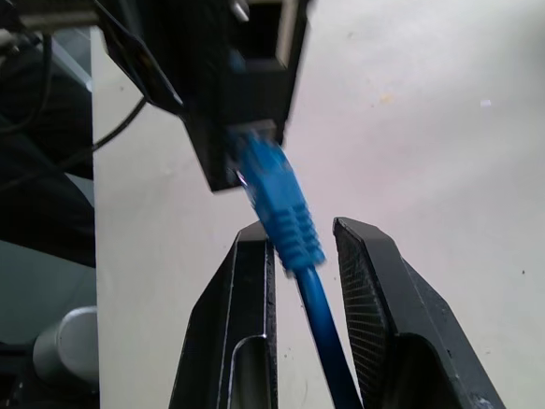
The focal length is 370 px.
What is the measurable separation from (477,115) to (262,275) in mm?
222

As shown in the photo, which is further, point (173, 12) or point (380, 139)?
point (380, 139)

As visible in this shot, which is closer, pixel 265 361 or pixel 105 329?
pixel 265 361

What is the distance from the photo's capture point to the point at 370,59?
29.8cm

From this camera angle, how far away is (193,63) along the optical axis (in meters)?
0.082

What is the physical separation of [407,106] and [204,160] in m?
0.202

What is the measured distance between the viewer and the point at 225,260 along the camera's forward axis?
0.246ft

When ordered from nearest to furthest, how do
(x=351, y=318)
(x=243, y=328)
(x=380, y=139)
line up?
(x=243, y=328) → (x=351, y=318) → (x=380, y=139)

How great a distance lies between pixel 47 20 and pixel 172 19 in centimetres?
6.7

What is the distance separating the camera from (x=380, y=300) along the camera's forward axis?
6.5 centimetres

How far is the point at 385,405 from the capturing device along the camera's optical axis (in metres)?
0.064

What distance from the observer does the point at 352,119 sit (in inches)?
10.75

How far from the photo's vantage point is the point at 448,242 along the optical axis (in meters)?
0.201

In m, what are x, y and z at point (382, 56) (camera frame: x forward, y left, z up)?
(0.294, -0.088, 0.118)

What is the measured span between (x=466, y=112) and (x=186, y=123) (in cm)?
20.7

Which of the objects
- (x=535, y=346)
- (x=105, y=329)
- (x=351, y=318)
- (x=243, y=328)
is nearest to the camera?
(x=243, y=328)

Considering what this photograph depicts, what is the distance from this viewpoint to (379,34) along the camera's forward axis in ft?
1.011

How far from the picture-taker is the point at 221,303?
66 mm

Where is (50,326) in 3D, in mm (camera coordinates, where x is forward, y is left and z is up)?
(367, 224, -123)

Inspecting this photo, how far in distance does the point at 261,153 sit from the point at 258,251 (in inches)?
1.02

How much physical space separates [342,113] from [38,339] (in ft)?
1.180

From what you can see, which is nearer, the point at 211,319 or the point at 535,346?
the point at 211,319

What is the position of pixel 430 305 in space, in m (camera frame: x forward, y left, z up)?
(0.064, -0.028, -0.018)
